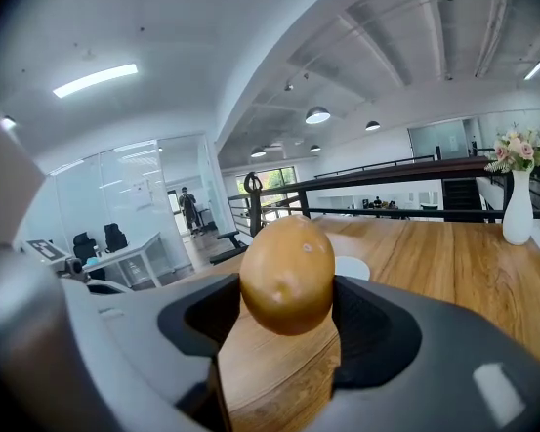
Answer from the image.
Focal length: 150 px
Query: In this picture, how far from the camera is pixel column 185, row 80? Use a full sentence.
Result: The camera sees pixel column 185, row 80 at a depth of 208.5 centimeters.
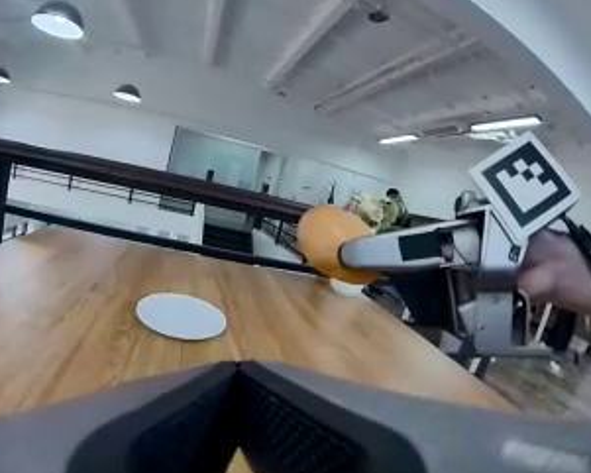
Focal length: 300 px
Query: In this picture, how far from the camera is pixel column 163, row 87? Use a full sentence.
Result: The camera sees pixel column 163, row 87 at a depth of 491.0 centimeters.
